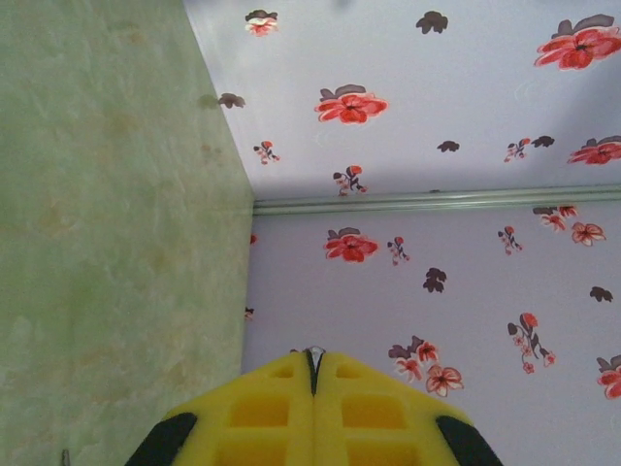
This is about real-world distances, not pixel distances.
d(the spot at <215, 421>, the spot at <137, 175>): 0.336 m
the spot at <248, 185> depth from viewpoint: 0.812 m
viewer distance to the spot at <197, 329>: 0.488 m
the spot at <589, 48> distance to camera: 0.546 m
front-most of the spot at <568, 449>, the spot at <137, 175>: the spot at <137, 175>
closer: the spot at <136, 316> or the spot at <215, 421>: the spot at <215, 421>
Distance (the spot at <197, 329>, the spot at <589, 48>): 0.676 m
